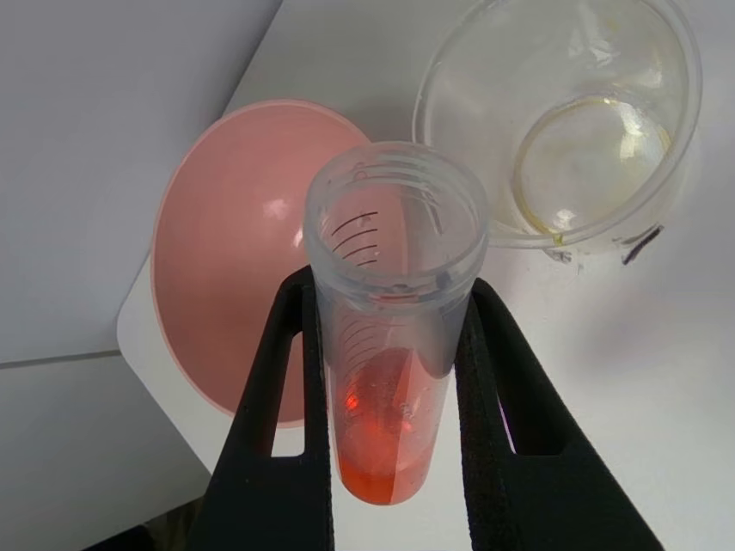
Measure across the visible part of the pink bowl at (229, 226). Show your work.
Real span ≈ 14.2 cm
Edges: (173, 355), (298, 100)
Apparent span = √((298 − 173)² + (355 − 100)²) = 284 px
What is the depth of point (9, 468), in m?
0.466
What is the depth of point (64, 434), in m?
0.488
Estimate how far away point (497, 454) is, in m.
0.079
